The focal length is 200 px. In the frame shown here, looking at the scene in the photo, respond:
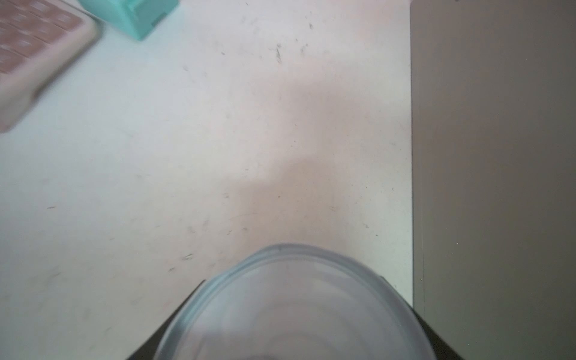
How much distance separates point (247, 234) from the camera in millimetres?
151

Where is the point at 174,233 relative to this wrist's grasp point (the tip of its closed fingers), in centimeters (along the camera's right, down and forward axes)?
(-8.2, -1.2, 5.1)

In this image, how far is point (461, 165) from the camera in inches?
5.31

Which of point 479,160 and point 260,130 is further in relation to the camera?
point 260,130

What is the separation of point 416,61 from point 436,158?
0.110 metres

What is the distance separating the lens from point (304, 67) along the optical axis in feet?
0.649

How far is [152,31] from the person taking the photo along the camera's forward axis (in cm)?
18.7

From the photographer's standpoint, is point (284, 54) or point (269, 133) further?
point (284, 54)

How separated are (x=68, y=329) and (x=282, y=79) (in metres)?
0.227

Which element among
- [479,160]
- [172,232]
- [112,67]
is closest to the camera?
[479,160]

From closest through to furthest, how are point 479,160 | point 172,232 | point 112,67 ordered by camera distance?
point 479,160 → point 172,232 → point 112,67

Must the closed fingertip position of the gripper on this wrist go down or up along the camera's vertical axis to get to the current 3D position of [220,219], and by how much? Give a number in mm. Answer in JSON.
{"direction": "up", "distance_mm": 21}

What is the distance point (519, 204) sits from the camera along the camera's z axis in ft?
0.327

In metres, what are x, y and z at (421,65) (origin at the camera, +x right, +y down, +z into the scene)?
(0.129, -0.102, 0.198)

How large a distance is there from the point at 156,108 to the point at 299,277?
0.566 feet

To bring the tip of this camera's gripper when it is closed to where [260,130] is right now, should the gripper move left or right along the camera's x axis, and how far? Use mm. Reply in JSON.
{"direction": "left", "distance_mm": 24}

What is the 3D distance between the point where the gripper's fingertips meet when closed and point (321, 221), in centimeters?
7.2

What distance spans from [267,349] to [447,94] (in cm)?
19.7

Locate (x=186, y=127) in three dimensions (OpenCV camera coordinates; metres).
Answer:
(-0.085, -0.038, 0.167)

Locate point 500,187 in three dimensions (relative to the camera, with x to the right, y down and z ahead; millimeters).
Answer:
(115, 5, 109)

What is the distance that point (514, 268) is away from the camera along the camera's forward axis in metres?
0.097

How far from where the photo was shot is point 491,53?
0.129m

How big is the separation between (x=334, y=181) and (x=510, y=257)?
10.6cm

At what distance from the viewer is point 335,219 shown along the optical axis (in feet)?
0.528

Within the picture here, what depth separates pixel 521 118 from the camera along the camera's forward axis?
4.16 inches

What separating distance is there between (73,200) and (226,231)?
0.357ft

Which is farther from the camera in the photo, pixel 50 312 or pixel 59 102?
pixel 59 102
